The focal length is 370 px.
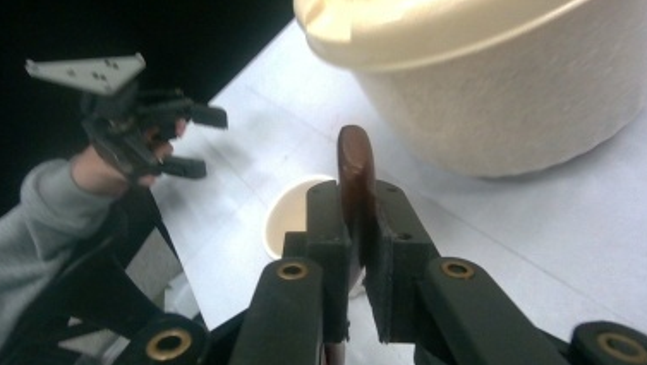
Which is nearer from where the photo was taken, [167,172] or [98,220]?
[167,172]

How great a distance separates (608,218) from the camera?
0.675 feet

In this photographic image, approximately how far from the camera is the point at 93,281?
0.459 meters

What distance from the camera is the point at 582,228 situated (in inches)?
8.25

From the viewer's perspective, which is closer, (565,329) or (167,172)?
(565,329)

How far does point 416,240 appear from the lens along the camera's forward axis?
77 mm

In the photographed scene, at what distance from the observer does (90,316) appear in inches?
18.96

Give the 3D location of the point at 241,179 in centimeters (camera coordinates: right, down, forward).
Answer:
(-9.3, -0.4, 42.2)

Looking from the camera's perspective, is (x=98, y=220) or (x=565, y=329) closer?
(x=565, y=329)

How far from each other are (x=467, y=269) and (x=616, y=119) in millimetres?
187

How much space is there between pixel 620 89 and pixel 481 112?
67mm

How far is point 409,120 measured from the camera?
0.220 metres

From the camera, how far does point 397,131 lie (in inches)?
9.90

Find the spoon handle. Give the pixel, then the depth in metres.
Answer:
(354, 168), 0.088 metres

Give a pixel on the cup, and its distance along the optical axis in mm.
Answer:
(290, 216), 260 mm

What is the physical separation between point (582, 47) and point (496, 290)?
0.472 feet

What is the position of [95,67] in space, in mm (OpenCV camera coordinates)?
(-219, -110, 354)

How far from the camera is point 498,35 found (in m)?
0.142

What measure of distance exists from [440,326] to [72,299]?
0.523 metres

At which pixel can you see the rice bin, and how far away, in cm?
[513,79], 16.9 cm
